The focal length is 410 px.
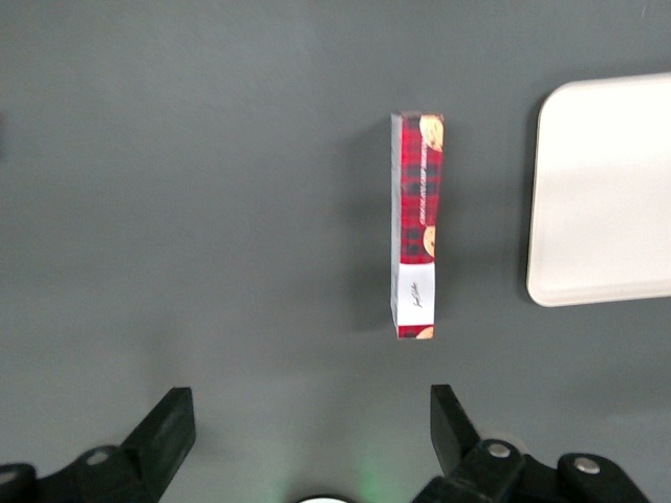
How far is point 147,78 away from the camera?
1.417 ft

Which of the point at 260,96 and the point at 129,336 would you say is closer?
the point at 260,96

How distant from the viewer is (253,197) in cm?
47.7

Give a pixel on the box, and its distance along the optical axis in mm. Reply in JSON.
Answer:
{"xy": [416, 225], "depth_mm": 404}

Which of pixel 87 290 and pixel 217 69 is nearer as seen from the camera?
pixel 217 69

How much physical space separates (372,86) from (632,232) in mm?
366

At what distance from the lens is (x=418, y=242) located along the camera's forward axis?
1.343ft

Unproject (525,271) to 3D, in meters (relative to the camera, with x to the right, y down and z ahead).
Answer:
(0.239, 0.019, 0.517)

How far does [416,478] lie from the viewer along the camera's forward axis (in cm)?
62.7

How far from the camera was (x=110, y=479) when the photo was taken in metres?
0.09

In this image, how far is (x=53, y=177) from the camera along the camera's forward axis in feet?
1.52

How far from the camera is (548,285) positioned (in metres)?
0.52

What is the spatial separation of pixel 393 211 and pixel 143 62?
312 millimetres

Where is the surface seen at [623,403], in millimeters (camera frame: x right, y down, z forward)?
(415, 214, 589)

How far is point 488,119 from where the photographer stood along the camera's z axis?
456 mm

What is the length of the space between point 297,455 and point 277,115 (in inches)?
18.88

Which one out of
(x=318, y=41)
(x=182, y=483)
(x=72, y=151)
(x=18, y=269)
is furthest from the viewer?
(x=182, y=483)

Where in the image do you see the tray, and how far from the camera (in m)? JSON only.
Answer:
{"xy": [603, 189], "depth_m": 0.481}

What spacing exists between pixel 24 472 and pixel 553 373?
2.014 ft
